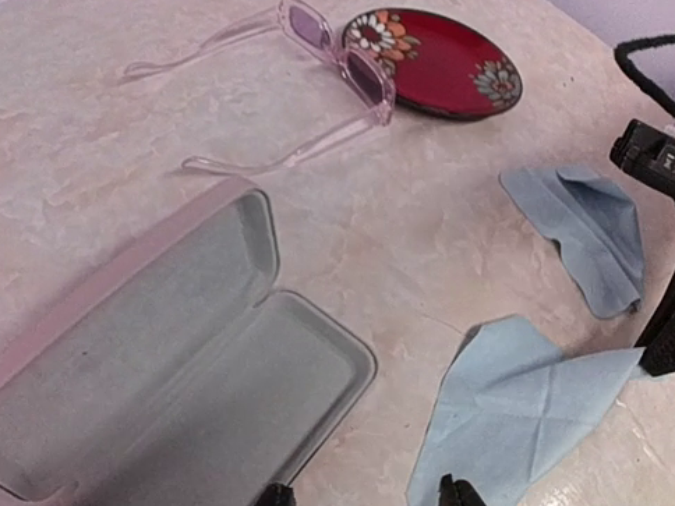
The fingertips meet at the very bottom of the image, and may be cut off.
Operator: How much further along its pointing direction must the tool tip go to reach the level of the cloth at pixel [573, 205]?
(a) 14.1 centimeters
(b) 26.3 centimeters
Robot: b
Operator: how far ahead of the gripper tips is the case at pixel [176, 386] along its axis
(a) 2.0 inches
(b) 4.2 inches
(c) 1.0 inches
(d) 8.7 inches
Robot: b
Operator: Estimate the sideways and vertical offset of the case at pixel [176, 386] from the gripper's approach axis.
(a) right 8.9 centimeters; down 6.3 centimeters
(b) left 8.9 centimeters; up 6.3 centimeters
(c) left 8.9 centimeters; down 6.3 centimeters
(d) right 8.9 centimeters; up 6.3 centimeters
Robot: c
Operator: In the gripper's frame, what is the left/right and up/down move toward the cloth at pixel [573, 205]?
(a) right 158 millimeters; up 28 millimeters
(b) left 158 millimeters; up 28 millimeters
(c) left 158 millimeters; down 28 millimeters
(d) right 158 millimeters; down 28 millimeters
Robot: d
